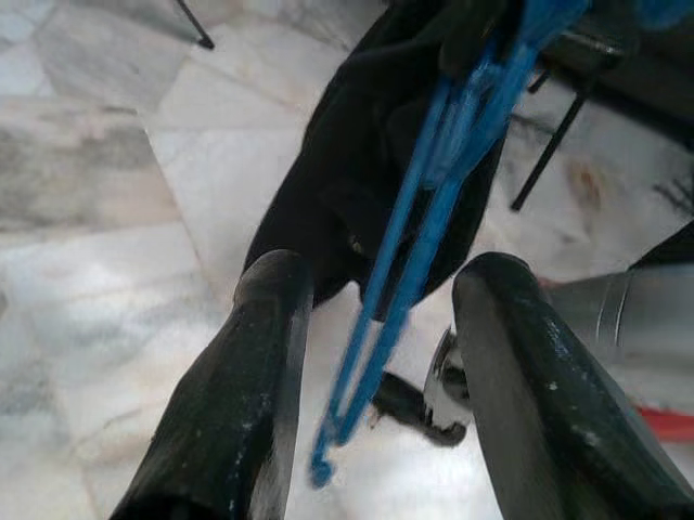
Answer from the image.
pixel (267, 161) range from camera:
90.8 cm
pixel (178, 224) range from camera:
80.8 cm
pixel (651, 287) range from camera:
27.5 cm
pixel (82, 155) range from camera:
83.4 cm
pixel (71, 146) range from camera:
83.7 cm
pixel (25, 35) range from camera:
92.8 cm
